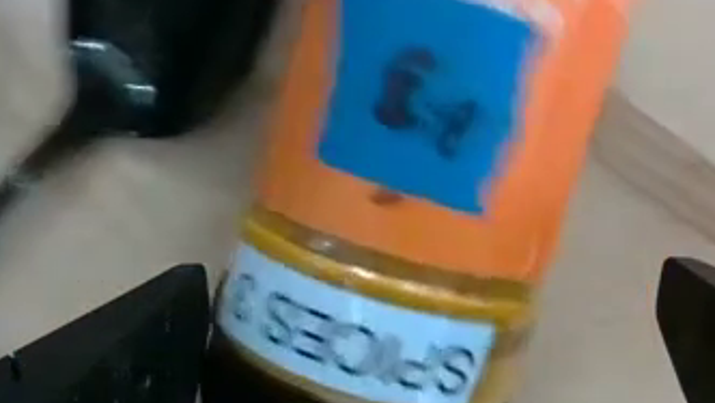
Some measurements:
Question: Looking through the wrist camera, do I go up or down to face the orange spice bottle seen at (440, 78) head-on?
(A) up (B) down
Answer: (A) up

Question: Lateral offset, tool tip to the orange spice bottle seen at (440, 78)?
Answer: 0.3 cm left

